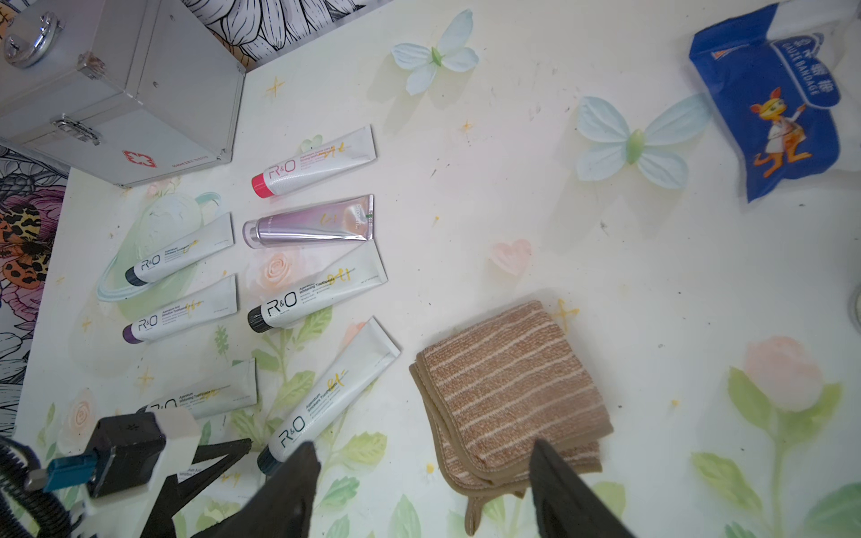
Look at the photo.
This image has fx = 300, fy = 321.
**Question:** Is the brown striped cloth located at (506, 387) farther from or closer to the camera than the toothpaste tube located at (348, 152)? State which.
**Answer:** closer

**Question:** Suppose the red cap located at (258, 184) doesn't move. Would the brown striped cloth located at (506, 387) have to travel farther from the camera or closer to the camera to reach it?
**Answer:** farther

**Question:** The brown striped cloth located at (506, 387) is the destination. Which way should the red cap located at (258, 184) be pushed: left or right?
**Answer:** right

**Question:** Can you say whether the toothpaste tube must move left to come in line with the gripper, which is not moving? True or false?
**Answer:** false

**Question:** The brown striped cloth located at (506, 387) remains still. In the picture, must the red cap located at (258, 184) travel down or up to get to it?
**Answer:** down

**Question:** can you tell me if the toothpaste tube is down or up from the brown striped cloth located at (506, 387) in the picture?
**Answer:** up

